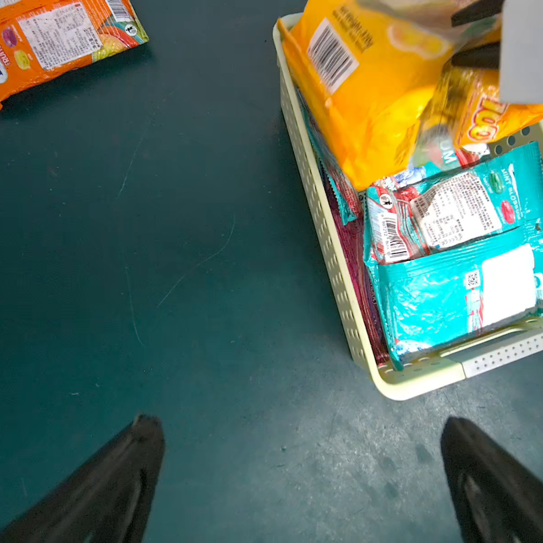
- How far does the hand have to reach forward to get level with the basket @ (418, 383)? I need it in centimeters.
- 8.7 cm
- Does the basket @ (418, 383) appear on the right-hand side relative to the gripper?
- yes
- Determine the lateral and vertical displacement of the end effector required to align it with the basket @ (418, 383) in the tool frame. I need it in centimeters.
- 7.8 cm right, then 7.3 cm down
